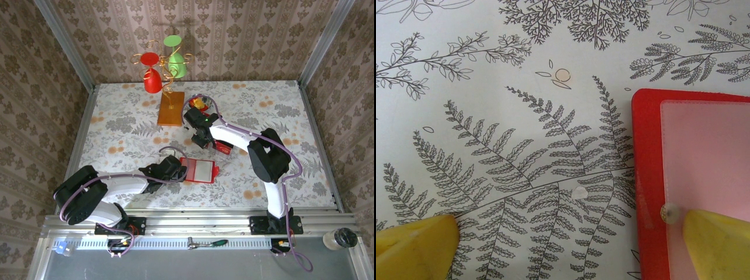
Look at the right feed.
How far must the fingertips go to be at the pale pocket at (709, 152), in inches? 3 inches
